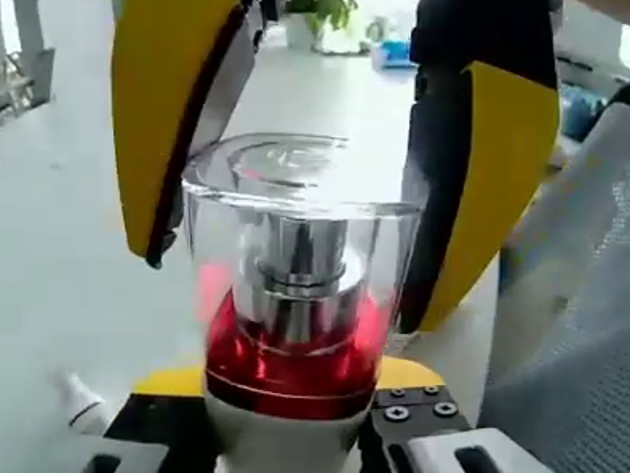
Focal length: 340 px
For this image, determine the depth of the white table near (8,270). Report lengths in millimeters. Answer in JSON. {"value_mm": 238}
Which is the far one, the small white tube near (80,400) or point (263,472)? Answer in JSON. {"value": "small white tube near (80,400)"}
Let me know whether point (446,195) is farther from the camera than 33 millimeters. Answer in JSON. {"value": true}
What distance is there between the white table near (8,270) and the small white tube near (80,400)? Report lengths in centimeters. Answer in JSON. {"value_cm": 21.2}
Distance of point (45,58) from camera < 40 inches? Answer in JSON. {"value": false}
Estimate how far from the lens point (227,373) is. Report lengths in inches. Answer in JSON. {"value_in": 2.5}
